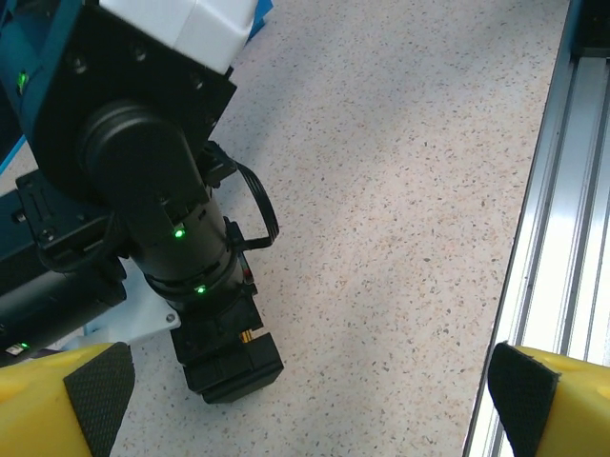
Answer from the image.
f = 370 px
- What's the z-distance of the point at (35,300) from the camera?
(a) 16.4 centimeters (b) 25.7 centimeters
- a
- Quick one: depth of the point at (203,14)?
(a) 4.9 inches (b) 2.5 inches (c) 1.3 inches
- a
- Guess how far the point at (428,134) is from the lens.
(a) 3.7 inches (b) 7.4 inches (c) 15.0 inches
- c
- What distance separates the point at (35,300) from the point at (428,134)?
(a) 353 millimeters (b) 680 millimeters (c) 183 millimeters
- a
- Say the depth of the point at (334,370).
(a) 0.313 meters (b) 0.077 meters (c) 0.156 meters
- a
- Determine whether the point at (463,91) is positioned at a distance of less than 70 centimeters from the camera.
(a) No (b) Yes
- b
